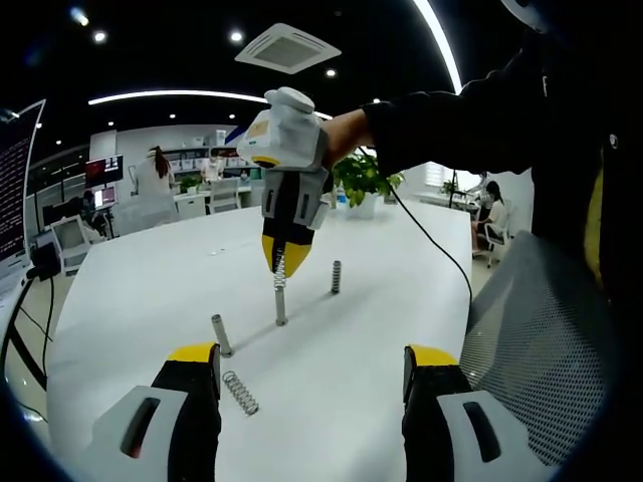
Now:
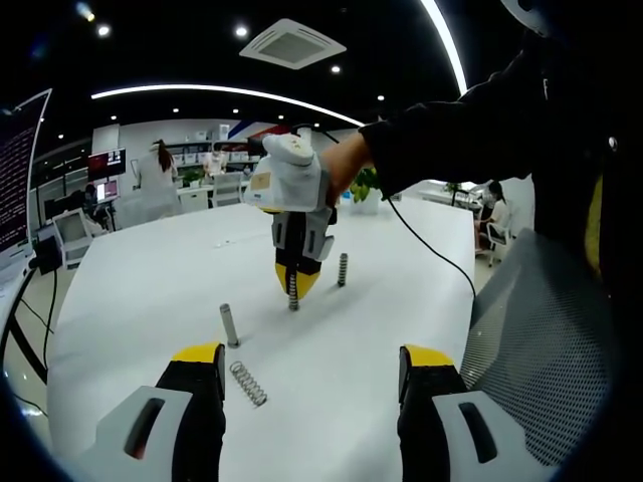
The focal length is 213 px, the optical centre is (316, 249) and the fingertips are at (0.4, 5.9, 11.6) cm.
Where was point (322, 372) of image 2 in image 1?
[315, 381]
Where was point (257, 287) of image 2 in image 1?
[251, 296]
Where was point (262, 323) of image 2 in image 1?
[255, 332]
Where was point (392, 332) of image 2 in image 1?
[387, 338]
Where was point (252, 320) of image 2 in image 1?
[245, 330]
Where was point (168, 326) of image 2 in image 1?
[163, 335]
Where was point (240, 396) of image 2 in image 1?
[232, 404]
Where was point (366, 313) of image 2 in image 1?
[360, 320]
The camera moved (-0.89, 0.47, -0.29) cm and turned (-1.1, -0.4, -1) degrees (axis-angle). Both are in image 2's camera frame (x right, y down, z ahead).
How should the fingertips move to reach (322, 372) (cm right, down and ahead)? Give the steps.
Same point in image 1: (315, 381)
Lens distortion: too large to triangulate
Depth by eye: about 20.0 cm
Right of the camera: about 0.6 cm
Down from the camera: about 13.0 cm
Offset = (right, down, depth) - fingertips = (0.6, 13.0, 20.0) - (0.4, 5.9, 11.6) = (0.2, 7.1, 8.4) cm
Is that point where the fingertips would close? no
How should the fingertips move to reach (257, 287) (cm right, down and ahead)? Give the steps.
Same point in image 1: (251, 296)
Lens distortion: small
Without the rotation = (251, 296) rotated by (1.1, 0.4, 1) degrees = (252, 291)
Parallax in x = 252 - 257 = -5 px, too small to triangulate
Depth by eye: about 35.5 cm
Right of the camera: about -10.2 cm
Down from the camera: about 6.6 cm
Offset = (right, down, depth) - fingertips = (-10.2, 6.6, 35.5) - (0.4, 5.9, 11.6) = (-10.6, 0.7, 23.9) cm
Is that point where the fingertips would close? no
